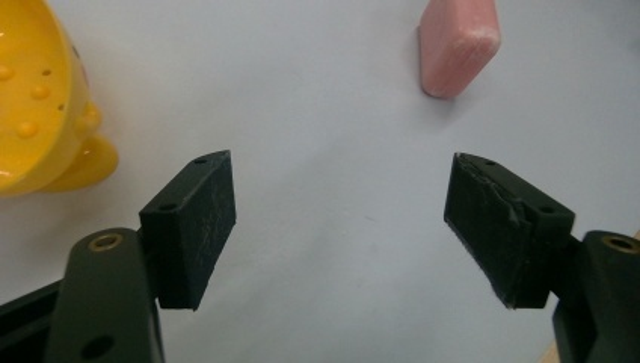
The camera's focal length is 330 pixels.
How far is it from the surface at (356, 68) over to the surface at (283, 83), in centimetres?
Around 5.5 cm.
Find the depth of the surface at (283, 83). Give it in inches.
I'd say 8.4 in.
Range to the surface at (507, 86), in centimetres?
Depth: 25.0 cm.
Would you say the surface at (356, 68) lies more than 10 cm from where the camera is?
Yes.
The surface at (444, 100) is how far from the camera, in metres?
0.233 m from the camera.
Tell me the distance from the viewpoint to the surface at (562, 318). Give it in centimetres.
I'd say 7.0 cm.
